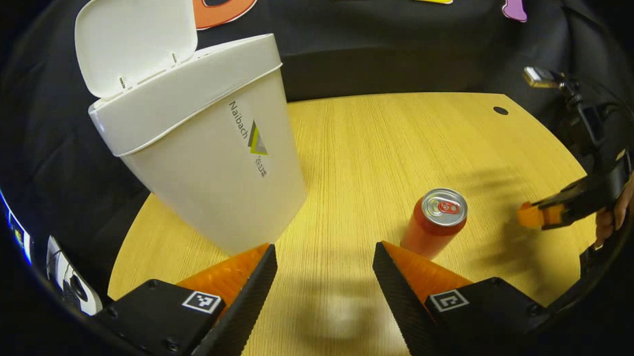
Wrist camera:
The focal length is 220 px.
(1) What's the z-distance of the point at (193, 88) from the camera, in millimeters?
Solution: 132 mm
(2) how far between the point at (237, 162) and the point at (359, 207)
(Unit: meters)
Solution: 0.213 m
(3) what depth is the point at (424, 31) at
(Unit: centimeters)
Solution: 41.2 cm
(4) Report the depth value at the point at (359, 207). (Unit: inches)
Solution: 13.5 in
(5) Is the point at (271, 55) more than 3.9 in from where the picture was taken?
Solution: Yes
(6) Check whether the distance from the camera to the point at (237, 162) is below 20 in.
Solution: Yes
